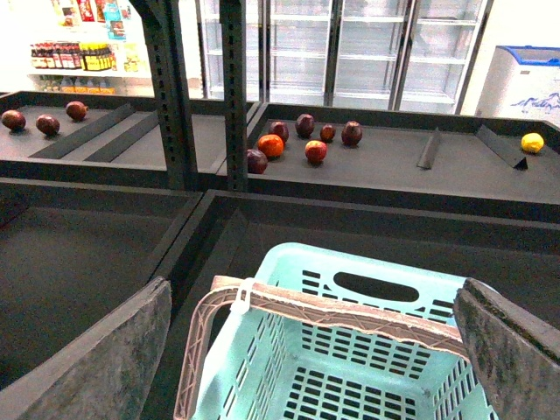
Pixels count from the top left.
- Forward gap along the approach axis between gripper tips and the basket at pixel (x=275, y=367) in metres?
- Estimated 0.230 m.
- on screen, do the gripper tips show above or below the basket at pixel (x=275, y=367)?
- The gripper tips appear above the basket at pixel (x=275, y=367) in the camera image.
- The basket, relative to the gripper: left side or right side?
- Left, judging by the image.
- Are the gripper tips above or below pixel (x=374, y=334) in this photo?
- The gripper tips appear above pixel (x=374, y=334) in the photo.
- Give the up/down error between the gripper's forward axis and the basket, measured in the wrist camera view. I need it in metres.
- 0.354 m down relative to the gripper axis.
